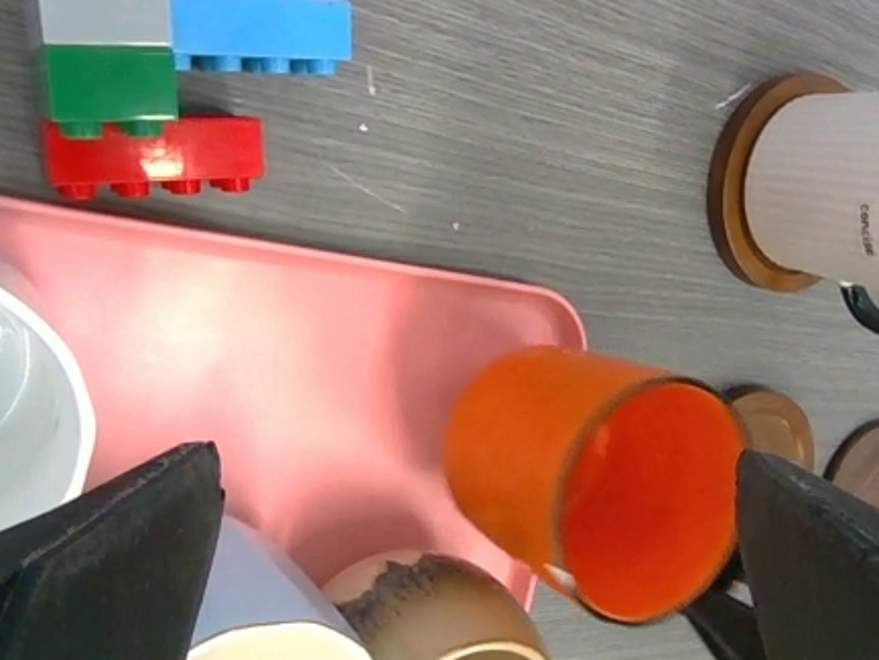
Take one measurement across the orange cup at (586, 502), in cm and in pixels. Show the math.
Actual size ≈ 8.1 cm
Edge pixels: (565, 594), (621, 361)
Apparent size = sqrt((621 - 565)^2 + (594 - 361)^2) = 240 px
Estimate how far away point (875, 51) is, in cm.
46.3
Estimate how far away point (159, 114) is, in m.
0.237
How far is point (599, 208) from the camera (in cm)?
39.6
